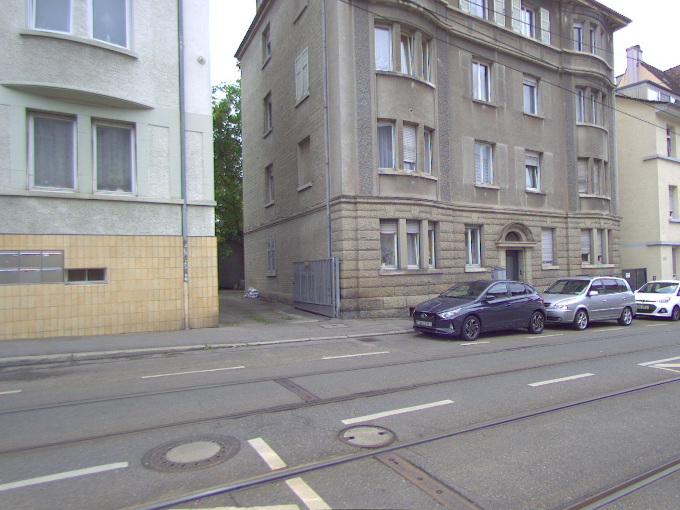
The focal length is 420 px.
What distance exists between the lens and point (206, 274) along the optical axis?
1102 cm

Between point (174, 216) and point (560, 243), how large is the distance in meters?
16.2

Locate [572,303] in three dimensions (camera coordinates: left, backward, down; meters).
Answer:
(-6.90, -11.97, 1.39)

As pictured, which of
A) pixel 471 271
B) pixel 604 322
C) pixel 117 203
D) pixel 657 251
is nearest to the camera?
pixel 117 203

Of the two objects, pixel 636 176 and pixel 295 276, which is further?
pixel 636 176

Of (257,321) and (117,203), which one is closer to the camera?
(117,203)

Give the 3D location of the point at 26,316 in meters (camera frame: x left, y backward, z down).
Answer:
(6.58, -9.26, 1.25)

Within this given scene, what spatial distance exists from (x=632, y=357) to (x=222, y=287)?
82.3 ft

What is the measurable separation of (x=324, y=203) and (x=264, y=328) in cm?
496

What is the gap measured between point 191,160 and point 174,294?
3.30 m

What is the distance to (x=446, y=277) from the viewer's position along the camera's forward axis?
15167 millimetres

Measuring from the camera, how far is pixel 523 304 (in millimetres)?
10954

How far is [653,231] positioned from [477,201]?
13.0 m

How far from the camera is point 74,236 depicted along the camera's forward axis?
9.70 metres

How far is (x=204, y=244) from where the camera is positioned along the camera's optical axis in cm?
1102

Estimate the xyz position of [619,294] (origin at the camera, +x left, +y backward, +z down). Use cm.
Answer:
(-923, -1322, 125)

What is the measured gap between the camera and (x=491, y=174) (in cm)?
1688

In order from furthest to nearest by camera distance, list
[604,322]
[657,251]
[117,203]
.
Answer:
1. [657,251]
2. [604,322]
3. [117,203]

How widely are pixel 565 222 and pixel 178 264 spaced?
54.0 feet

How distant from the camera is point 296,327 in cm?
1104

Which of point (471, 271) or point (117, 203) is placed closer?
point (117, 203)

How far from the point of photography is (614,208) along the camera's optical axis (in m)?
20.8

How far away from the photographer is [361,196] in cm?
1354
